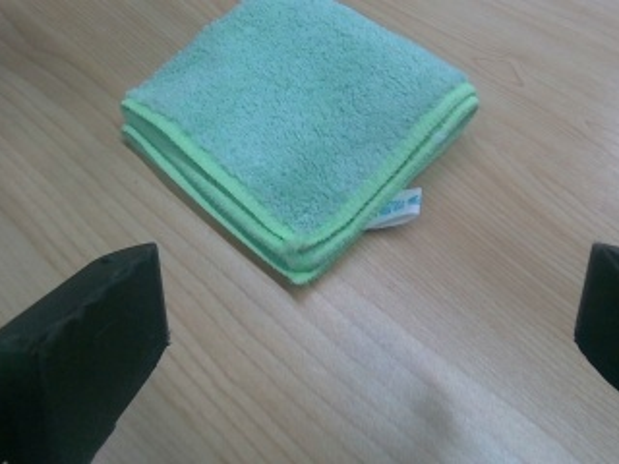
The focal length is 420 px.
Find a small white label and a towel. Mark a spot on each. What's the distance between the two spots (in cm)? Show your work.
Small white label: pixel (403, 209), depth ≈ 17.7 cm
Towel: pixel (294, 116), depth ≈ 18.4 cm
Gap across the image ≈ 6.2 cm
Depth gap = 18.4 - 17.7 = 0.7 cm
Straight-line distance = sqrt(gap across the image^2 + depth gap^2) = sqrt(6.2^2 + 0.7^2) = 6.2 cm
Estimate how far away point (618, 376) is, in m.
0.080
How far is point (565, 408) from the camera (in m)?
0.148
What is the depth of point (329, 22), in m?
0.200
